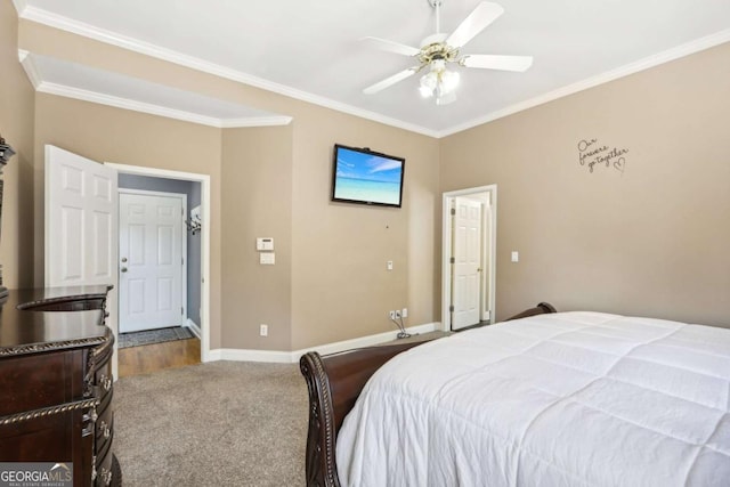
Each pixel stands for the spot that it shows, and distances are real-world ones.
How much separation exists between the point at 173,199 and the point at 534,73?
4.91 meters

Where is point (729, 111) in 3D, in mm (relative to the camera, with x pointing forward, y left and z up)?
(2529, -2734, 993)

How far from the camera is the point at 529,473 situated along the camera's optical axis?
2.82 ft

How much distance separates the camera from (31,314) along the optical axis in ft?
4.32

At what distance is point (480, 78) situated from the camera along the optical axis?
3.23 metres

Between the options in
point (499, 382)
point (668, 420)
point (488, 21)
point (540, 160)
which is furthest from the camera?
point (540, 160)

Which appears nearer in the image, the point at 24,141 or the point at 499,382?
the point at 499,382

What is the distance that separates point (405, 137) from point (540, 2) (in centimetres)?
236

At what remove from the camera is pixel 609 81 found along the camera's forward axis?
10.2 ft

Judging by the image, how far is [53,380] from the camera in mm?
973

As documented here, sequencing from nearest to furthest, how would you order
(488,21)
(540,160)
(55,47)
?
(488,21) < (55,47) < (540,160)

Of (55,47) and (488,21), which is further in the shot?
(55,47)

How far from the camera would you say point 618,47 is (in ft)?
8.95

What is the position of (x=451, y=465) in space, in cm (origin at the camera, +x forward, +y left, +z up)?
(104, -26, -68)

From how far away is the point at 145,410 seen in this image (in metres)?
2.57

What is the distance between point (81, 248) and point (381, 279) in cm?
299

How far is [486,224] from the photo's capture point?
17.6ft

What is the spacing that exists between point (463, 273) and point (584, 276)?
5.82 ft

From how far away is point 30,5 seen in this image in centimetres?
229

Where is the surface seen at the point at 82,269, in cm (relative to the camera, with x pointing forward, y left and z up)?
(270, 226, -21)

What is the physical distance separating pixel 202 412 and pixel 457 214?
377 cm

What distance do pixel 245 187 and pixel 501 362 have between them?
3.15m

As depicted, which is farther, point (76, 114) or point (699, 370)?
point (76, 114)
